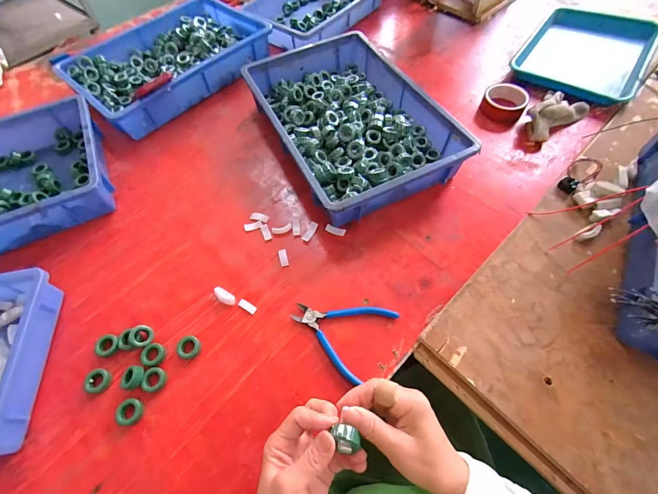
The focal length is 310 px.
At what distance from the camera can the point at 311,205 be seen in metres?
0.563

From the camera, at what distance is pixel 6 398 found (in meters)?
0.370

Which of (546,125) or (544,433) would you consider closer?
(544,433)

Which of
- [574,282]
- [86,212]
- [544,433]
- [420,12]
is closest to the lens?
[544,433]

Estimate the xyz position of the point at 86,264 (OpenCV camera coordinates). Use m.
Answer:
(-0.416, 0.030, 0.531)

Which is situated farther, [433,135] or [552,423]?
[433,135]

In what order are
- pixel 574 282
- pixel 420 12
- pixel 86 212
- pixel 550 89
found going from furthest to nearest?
pixel 420 12, pixel 550 89, pixel 86 212, pixel 574 282

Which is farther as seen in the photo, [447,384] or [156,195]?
[156,195]

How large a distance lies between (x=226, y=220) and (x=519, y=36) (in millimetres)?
870

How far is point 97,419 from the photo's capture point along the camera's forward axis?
0.400m

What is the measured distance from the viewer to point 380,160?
1.857 feet

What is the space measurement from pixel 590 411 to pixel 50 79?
4.264 feet

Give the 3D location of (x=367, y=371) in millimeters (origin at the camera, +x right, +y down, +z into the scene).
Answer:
(52, 169, 420)

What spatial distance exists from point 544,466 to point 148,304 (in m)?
0.573

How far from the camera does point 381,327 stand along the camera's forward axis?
1.477ft

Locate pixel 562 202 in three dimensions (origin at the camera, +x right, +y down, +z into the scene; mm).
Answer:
(393, -76, 523)

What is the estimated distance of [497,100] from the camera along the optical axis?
68.5cm

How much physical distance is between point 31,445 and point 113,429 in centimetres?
10.0

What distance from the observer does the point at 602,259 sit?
46.8cm

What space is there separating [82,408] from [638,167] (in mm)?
942

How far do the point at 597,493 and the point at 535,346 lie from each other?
0.157m

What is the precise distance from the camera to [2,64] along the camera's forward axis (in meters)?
0.806

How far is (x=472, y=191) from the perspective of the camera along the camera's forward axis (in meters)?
0.567
